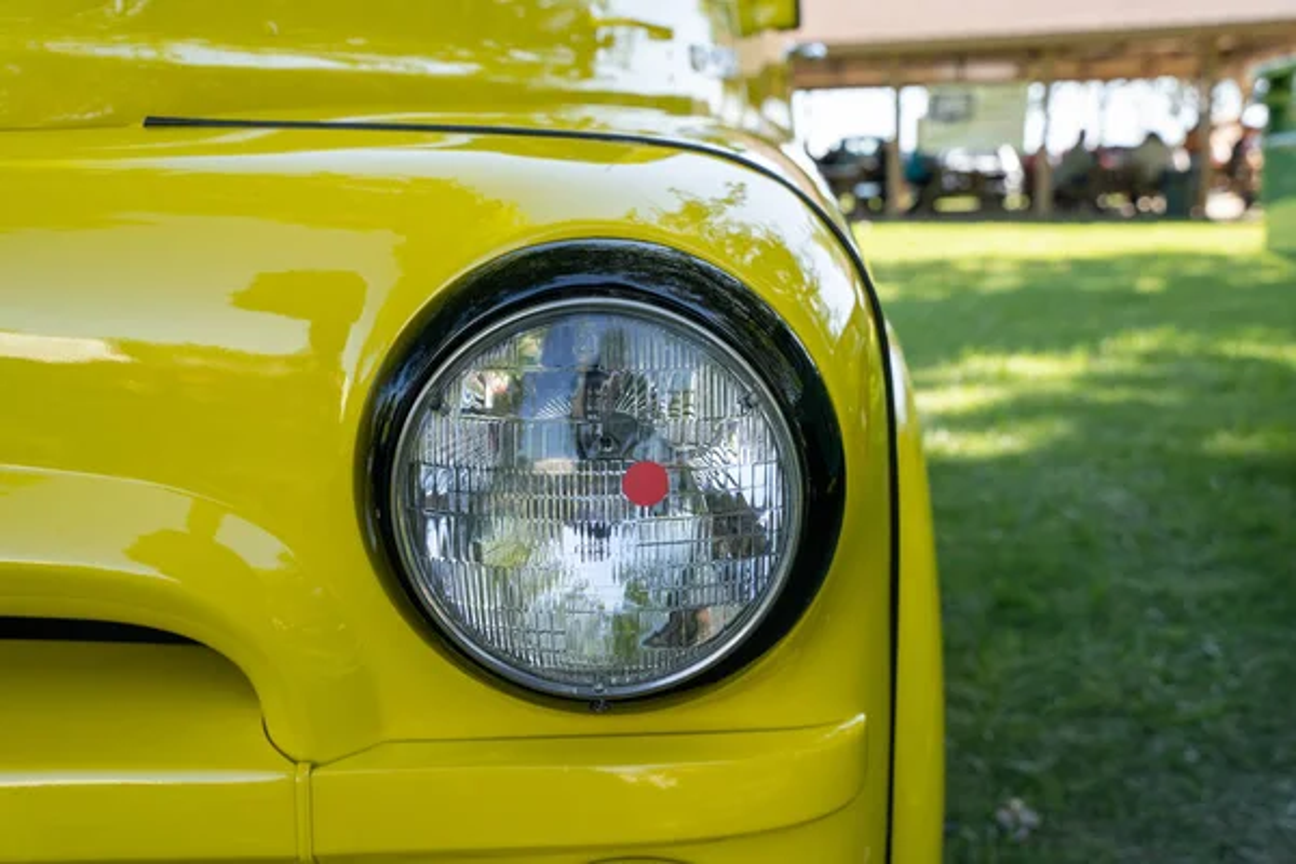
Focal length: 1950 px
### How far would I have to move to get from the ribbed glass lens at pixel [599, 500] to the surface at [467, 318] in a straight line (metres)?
0.096 metres

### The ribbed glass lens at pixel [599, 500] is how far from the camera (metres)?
0.837 metres

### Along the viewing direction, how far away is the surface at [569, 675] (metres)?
0.838 metres

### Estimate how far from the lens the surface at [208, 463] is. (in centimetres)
83.6 centimetres

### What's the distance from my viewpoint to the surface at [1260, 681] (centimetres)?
97.9 centimetres

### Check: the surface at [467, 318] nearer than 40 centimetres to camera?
no

